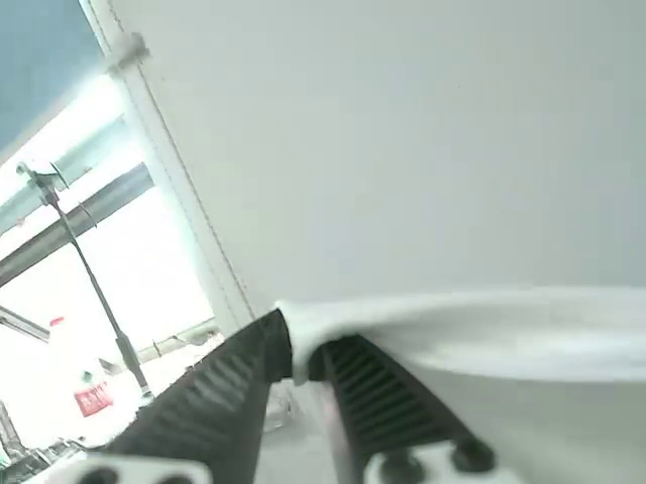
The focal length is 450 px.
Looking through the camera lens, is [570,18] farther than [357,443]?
Yes

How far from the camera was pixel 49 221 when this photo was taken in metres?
2.257

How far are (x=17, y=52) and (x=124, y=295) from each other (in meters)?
1.133

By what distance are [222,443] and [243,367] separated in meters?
0.021

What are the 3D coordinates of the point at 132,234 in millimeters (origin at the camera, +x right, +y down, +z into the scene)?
(-906, -42, 2197)

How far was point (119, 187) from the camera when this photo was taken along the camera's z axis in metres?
2.135

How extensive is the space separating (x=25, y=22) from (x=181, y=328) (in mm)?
1401

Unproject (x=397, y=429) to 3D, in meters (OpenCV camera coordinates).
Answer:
(0.014, 0.035, 0.087)

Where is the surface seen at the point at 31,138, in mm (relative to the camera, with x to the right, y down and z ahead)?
(-1137, -412, 1795)

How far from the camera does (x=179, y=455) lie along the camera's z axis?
0.260 feet

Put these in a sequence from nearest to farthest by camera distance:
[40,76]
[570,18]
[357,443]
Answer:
[357,443] < [570,18] < [40,76]

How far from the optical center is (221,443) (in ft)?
0.271

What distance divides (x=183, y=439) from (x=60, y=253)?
2564 mm

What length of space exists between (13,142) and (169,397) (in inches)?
84.56

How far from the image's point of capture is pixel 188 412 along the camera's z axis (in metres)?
0.089

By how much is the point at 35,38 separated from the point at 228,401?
2.133m

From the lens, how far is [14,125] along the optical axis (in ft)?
6.097

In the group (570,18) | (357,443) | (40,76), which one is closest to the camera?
(357,443)

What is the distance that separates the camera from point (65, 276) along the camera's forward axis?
2.326 meters

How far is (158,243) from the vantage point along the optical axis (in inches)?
84.74

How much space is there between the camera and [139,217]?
2.170 meters

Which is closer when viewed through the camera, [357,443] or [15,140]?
[357,443]
